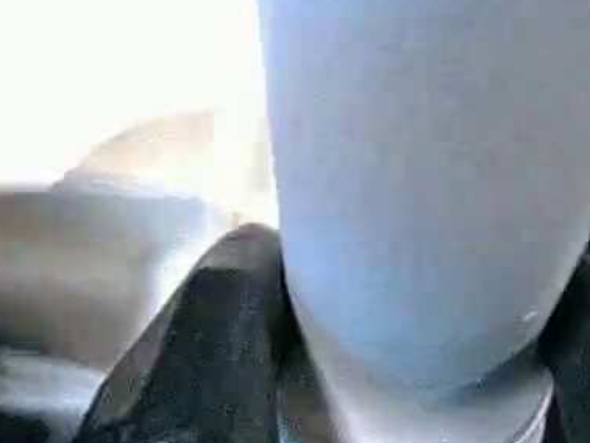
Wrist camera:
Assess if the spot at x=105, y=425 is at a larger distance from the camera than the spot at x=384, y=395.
no
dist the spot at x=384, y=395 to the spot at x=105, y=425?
0.040 metres
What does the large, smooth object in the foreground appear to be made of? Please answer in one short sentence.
It appears to be made of plastic or a similarly smooth material, although the blur makes this uncertain.
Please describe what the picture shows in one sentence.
The picture is a blurry close-up of a large, smooth, pale rounded object between dark gripper fingers, with a very bright, indistinct background.
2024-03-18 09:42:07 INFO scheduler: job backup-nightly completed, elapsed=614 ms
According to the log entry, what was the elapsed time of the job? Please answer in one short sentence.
The elapsed time of the job was 614 ms.
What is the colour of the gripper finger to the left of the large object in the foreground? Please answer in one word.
Black
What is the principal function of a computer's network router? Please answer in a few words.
Forwarding data between networks
